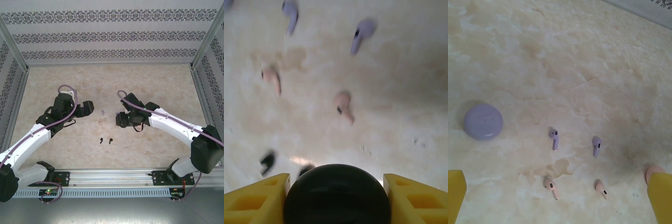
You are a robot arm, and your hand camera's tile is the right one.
The spot at x=596, y=14 farther than the spot at x=492, y=8 by in cm? Roughly is fine.
Answer: Approx. 15 cm
How far does the closed lilac case at x=482, y=121 sit from the spot at x=492, y=8 in cm? Roughly is fine.
Answer: Approx. 22 cm
Does the closed lilac case at x=482, y=121 sit beyond the 10 cm mark from the camera?
Answer: Yes
camera to the spot at x=615, y=100 distance pls
Give it in cm. Roughly is fine.
Answer: Approx. 39 cm
Depth-wise, the spot at x=451, y=84 or the spot at x=665, y=50: which comes first?
Answer: The spot at x=451, y=84
depth from camera for the spot at x=562, y=67
Give it in cm. Roughly is fine.
Answer: Approx. 35 cm
Based on this photo, what's the distance between the spot at x=596, y=14 and the spot at x=615, y=100 in cm? Roughly is fine.
Answer: Approx. 24 cm
